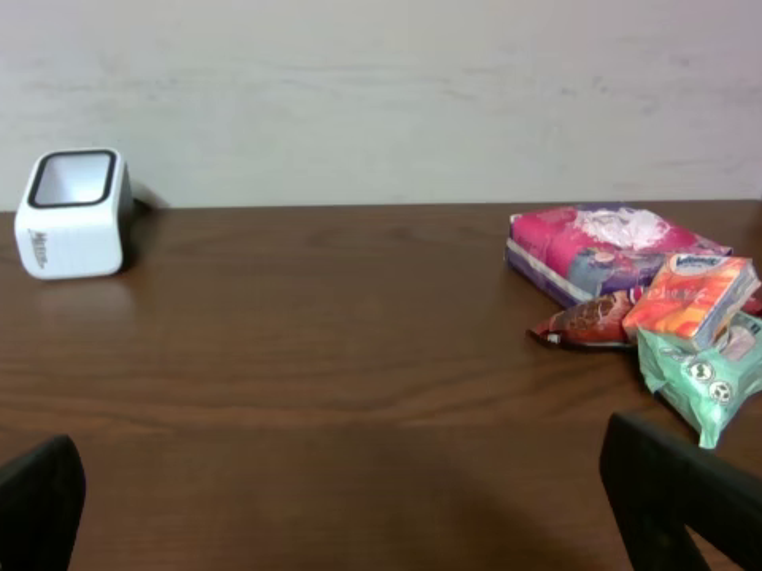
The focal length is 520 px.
the teal packet at pixel [705, 381] separation from fingertips (mm): 312
